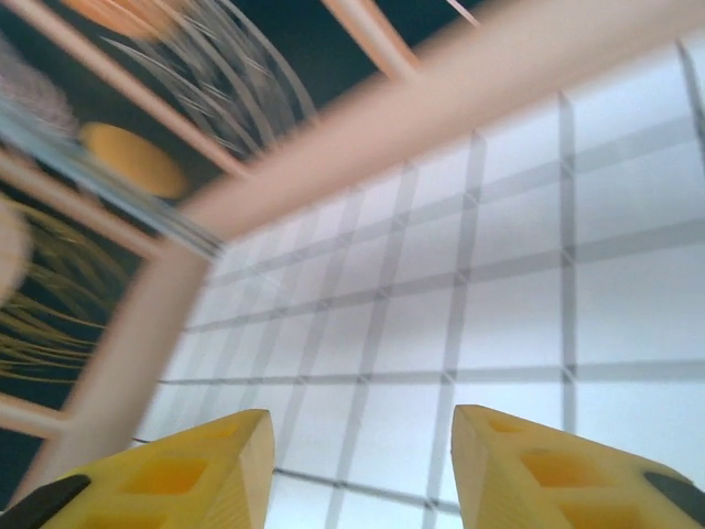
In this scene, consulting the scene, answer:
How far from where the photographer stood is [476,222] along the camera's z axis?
0.449 m

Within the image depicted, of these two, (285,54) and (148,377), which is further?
(148,377)

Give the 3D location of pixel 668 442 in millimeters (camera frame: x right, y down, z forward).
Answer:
(183, 101, 250)

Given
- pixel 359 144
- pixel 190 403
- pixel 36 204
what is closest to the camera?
pixel 359 144

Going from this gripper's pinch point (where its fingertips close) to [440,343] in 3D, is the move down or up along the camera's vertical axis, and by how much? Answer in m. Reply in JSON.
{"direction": "down", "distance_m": 0.034}

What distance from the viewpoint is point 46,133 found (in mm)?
758

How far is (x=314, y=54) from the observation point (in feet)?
1.688

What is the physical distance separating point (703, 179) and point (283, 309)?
485 mm

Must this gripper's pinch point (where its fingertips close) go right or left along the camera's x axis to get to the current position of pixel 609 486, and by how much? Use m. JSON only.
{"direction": "right", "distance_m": 0.034}

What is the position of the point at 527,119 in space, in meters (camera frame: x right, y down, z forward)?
(0.193, -0.165, 0.477)

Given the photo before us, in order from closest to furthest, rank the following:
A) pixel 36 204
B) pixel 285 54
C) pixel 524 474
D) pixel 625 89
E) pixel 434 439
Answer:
pixel 524 474 → pixel 434 439 → pixel 625 89 → pixel 285 54 → pixel 36 204

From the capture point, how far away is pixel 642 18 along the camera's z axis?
1.306 feet

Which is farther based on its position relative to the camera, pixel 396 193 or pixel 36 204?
pixel 36 204

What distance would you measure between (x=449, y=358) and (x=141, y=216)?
726mm

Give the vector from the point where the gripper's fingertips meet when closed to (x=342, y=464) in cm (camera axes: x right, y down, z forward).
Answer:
(-1.2, 14.8, 31.1)

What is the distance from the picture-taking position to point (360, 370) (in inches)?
17.85

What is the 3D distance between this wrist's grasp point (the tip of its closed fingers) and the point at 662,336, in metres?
0.273

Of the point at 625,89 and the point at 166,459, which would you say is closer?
the point at 166,459

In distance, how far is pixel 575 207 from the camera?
376 millimetres

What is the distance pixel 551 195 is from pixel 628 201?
6.8cm

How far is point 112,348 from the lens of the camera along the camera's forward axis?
78.9 cm

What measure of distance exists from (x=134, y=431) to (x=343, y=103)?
0.657 metres

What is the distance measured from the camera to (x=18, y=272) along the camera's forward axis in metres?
0.716

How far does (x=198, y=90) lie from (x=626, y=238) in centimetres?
55.5

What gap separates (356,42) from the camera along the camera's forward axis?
0.488 metres

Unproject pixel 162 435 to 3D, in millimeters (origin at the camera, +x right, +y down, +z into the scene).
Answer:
(-297, 261, 676)

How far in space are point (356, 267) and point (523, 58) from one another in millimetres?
298
